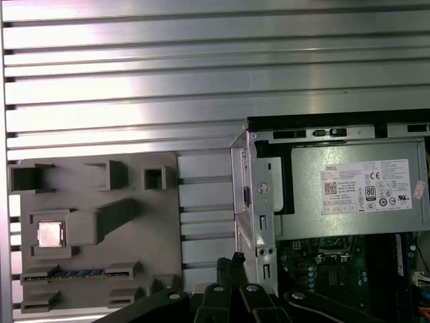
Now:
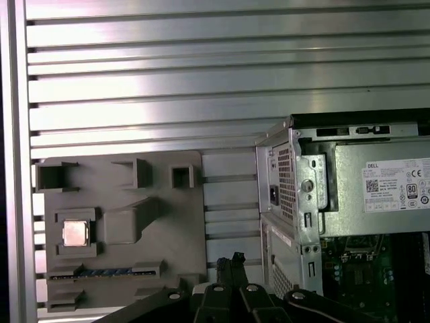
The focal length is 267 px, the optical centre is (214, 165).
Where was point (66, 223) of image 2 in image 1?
[41, 224]
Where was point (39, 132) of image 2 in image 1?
[16, 133]
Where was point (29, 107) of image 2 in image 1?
[6, 109]
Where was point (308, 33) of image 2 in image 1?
[284, 35]
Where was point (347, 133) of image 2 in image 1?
[304, 136]
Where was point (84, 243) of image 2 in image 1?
[59, 245]
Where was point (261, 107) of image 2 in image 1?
[237, 108]
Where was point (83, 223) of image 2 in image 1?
[58, 224]
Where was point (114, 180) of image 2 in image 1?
[90, 181]
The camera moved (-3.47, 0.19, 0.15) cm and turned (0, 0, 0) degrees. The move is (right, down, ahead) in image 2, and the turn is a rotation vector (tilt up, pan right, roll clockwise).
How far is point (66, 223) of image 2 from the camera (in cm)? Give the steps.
Match in image 1: (41, 224)
Lens distortion: small
Without the rotation = (41, 224) rotated by (0, 0, 0) degrees = (41, 224)
Disparity in x = 41 − 66 = -25 px
Pixels from centre = 41 − 214 = -173 px
Depth = (focal length × move right − pixels from centre × move ahead) / disparity = (267 × (-3.47) − (-173) × 0.15) / (-25) = (-926.49 − (-25.95)) / (-25) = -900.54 / (-25) = 36.0 cm
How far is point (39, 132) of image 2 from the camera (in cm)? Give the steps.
Match in image 1: (16, 133)
Lens distortion: small
Without the rotation = (16, 133) rotated by (0, 0, 0) degrees = (16, 133)
Disparity in x = 16 − 39 = -23 px
Pixels from centre = 16 − 214 = -198 px
Depth = (focal length × move right − pixels from centre × move ahead) / disparity = (267 × (-3.47) − (-198) × 0.15) / (-23) = (-926.49 − (-29.7)) / (-23) = -896.79 / (-23) = 39.0 cm
